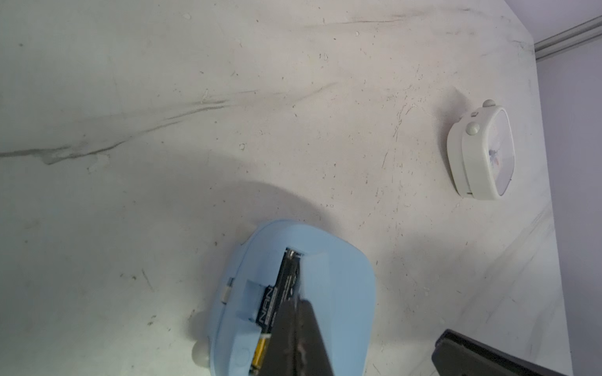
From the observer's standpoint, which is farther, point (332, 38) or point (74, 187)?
point (332, 38)

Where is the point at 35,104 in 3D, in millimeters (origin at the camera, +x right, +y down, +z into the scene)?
(-123, -36, 118)

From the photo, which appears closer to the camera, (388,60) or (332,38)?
(332,38)

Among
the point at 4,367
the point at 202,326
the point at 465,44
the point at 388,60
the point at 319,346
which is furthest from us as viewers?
the point at 465,44

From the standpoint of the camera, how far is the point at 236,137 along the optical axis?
0.559ft

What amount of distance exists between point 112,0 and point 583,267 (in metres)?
0.795

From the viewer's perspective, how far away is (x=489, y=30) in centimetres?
44.2

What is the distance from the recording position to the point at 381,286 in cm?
23.5

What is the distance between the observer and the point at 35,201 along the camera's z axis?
11.7 centimetres

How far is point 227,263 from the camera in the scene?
6.40 inches

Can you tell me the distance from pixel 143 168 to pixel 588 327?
2.514 feet

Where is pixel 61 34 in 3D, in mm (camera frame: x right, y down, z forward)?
(-118, -71, 124)

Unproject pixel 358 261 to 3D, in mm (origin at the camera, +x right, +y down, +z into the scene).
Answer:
(35, 41, 166)

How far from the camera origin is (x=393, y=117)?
265 millimetres

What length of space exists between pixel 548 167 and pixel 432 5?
1.577 ft

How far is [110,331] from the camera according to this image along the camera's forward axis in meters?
0.130

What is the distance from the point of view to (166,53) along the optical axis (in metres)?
0.150

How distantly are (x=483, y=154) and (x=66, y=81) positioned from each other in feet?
1.104

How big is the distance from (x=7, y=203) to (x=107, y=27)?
0.092m

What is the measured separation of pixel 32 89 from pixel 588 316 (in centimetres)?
81.8

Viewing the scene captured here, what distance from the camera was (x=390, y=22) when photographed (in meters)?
0.278

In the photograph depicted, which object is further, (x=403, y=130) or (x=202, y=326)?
(x=403, y=130)

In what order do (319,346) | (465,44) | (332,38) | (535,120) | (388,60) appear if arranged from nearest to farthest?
(319,346), (332,38), (388,60), (465,44), (535,120)
